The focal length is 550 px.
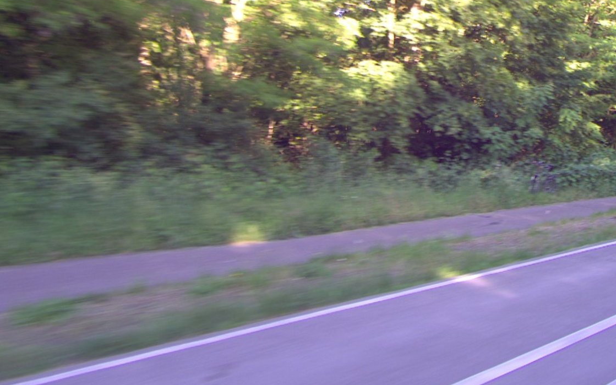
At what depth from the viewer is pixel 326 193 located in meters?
11.0

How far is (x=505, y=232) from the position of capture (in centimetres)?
954

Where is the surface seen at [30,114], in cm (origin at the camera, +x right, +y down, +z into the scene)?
(-421, -117, 884)

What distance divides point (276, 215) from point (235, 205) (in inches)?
29.1

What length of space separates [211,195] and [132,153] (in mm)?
1828

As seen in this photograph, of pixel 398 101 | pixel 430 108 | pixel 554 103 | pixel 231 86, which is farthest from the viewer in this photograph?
pixel 554 103

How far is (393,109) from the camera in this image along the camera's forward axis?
13.5 metres

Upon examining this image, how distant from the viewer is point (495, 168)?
47.9 feet

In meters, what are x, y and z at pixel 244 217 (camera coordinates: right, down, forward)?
(-1.05, 0.40, 9.50)

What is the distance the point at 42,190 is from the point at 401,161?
8.36 meters

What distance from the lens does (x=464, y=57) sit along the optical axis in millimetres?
14650

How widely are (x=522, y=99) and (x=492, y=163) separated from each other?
2103 millimetres

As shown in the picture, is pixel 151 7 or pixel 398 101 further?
pixel 398 101

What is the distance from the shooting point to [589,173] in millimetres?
16029

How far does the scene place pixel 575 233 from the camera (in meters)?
8.99

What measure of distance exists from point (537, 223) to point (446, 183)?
3776 mm

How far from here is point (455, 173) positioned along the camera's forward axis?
13.9 meters

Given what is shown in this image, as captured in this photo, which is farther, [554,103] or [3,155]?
[554,103]

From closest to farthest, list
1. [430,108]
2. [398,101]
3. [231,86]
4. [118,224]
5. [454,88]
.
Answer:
1. [118,224]
2. [231,86]
3. [398,101]
4. [430,108]
5. [454,88]

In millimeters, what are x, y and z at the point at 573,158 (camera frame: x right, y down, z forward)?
(8963, -1047, 17581)

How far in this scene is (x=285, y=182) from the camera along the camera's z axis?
37.7 ft

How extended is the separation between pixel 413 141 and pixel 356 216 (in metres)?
7.52
